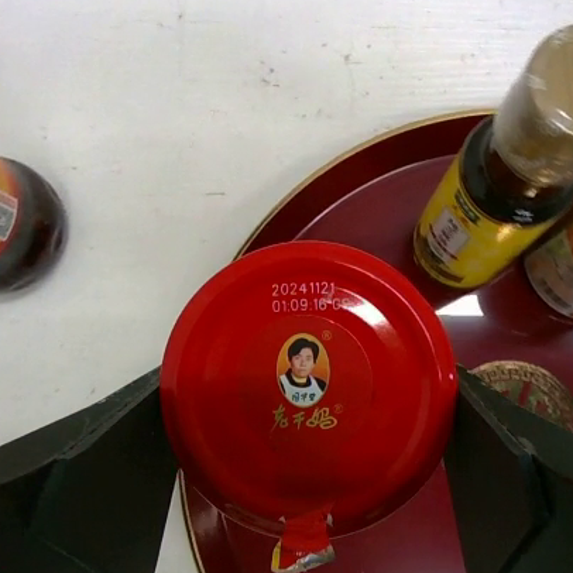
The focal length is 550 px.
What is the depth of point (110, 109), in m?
0.286
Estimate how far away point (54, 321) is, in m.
0.273
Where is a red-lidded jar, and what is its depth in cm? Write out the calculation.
Location: (309, 366)
Edges: (205, 285), (410, 497)
Apparent size = √((410 − 205)² + (497 − 285)²) = 295 px
Physical size ≈ 6.5 cm
Depth = focal length × physical size ÷ apparent size = 550 × 6.5 ÷ 295 = 12.1 cm
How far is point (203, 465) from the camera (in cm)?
11.9
